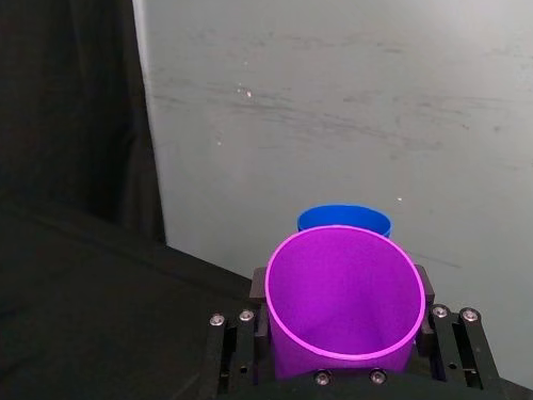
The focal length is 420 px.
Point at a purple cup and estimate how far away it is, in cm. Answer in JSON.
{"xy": [345, 296], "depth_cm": 17.0}
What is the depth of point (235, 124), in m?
0.863
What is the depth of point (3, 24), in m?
0.730
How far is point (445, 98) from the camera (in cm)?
61.7
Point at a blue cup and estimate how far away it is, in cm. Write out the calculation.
Location: (353, 216)
Edge pixels: (300, 215), (390, 222)
Size in pixels = √((390 - 300)² + (222 - 215)²) = 90 px
Physical size ≈ 6.3 cm
Distance from the camera = focal length · physical size / size in pixels = 420 · 6.3 / 90 = 29.4 cm
